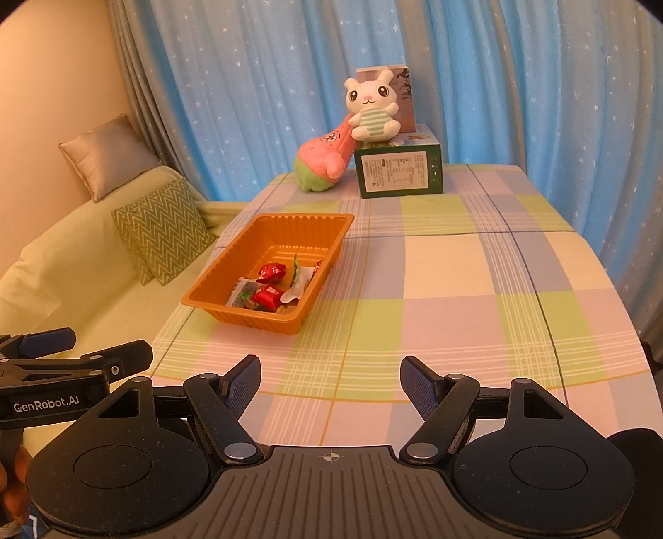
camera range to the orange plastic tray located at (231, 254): 55 centimetres
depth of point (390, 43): 75 centimetres
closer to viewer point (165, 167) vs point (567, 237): point (567, 237)
